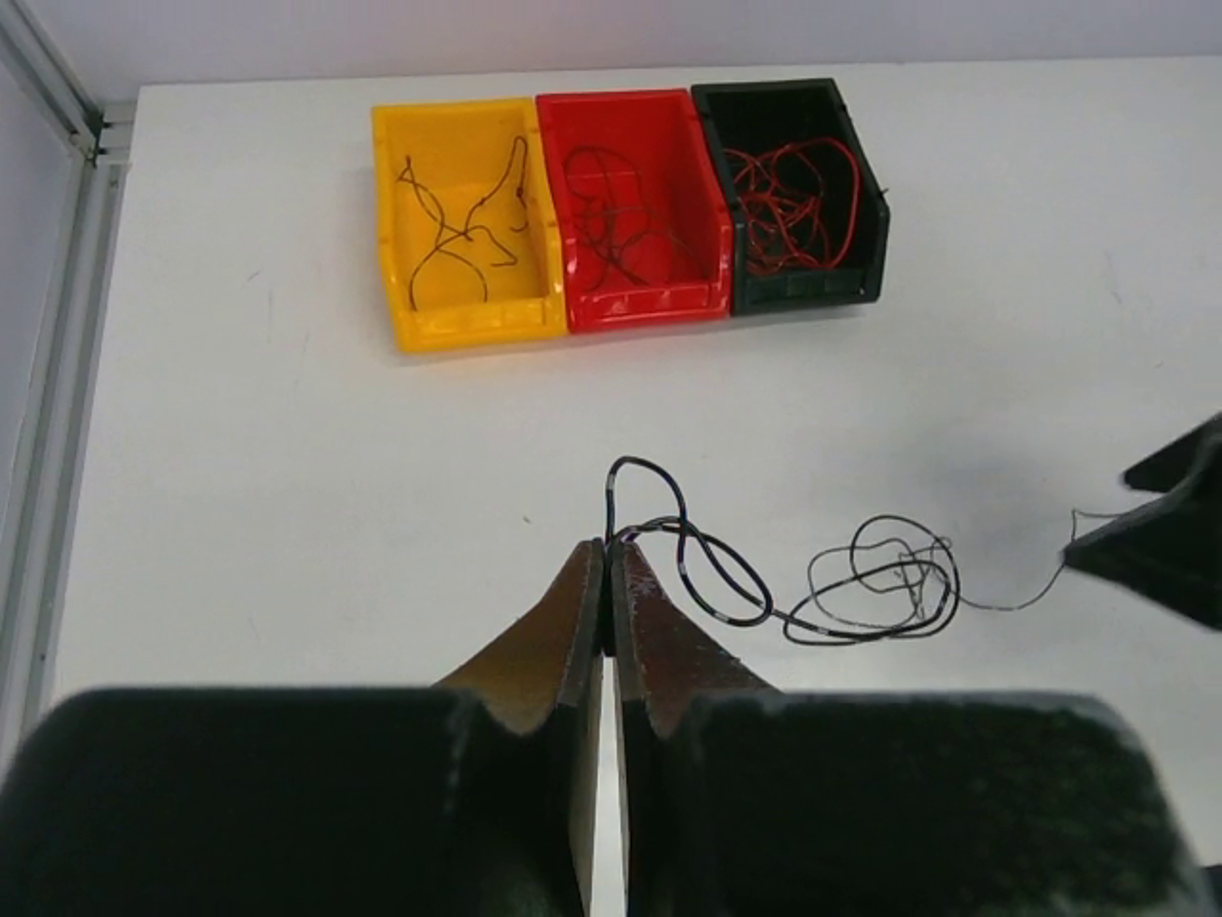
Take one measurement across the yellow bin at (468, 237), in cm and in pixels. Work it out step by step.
Actual size: about 11.8 cm
Opposite edges: (379, 231), (554, 216)
Apparent size = sqrt((554 - 379)^2 + (231 - 216)^2) = 176 px
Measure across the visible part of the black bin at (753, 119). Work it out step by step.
Actual size: about 18.1 cm
Opposite edges: (777, 82), (818, 304)
Apparent size = sqrt((818 - 777)^2 + (304 - 82)^2) = 226 px
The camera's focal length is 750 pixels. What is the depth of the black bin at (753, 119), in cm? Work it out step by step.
Distance from the camera = focal length * actual size / apparent size = 750 * 18.1 / 226 = 60.1 cm
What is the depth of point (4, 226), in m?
0.555
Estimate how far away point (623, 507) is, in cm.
51.4
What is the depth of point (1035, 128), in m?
0.696
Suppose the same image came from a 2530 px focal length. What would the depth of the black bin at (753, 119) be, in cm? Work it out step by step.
Distance from the camera = focal length * actual size / apparent size = 2530 * 18.1 / 226 = 202.6 cm
